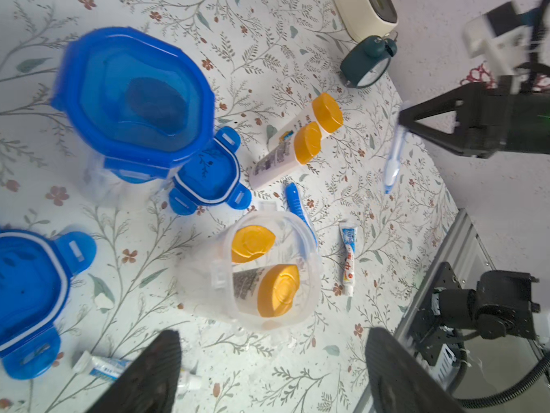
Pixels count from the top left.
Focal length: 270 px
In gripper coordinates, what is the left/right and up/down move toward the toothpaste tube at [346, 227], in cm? Aligning the claw with the toothpaste tube at [346, 227] in the end effector's frame takes 10.1 centimeters to the right and 15.1 centimeters down.
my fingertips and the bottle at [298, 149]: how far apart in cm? Something like 20.4 centimeters.
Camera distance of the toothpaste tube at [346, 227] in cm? The toothpaste tube at [346, 227] sits about 41.9 centimeters away.
